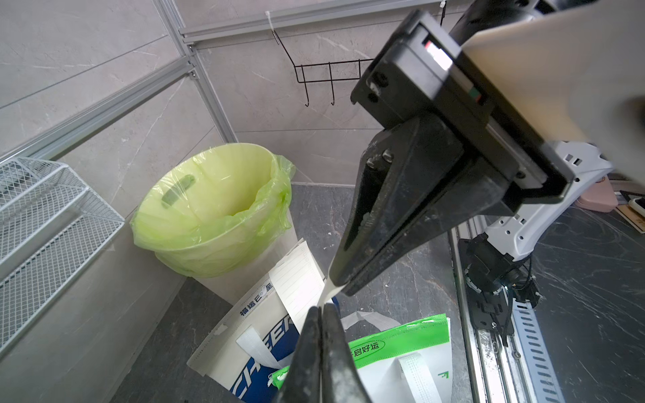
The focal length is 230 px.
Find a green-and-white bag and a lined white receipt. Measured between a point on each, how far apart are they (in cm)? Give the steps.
Green-and-white bag: at (401, 357), depth ≈ 24.9 cm
Lined white receipt: at (296, 280), depth ≈ 33.8 cm
Offset in the image plane ≈ 13.5 cm
Depth offset = 33.8 − 24.9 = 8.9 cm
Straight-line distance = √(offset in the image plane² + depth offset²) = √(13.5² + 8.9²) = 16.2 cm
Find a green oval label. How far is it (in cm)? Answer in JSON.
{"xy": [366, 349], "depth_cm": 24.2}
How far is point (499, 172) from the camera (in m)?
0.088
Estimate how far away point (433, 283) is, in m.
0.525
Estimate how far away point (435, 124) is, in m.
0.085
